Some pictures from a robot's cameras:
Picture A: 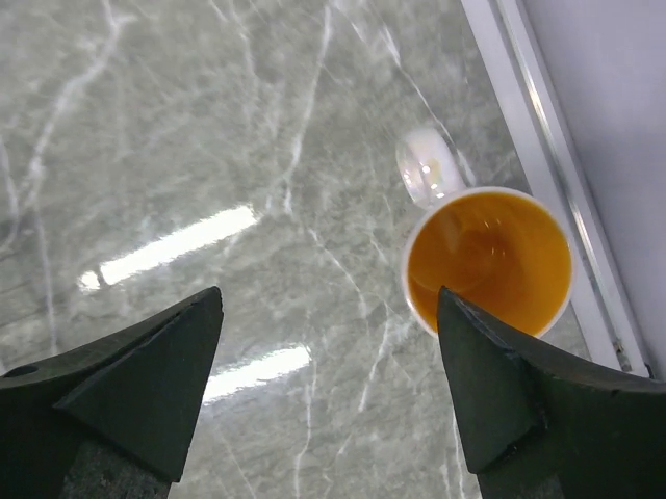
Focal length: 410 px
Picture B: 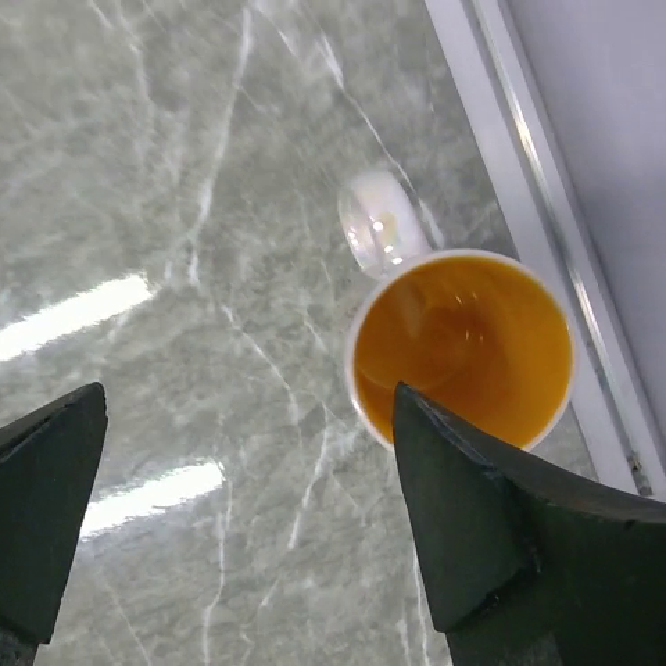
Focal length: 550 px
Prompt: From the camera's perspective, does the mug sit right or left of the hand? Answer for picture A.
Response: Right

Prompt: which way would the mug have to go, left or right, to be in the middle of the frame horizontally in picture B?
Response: Left

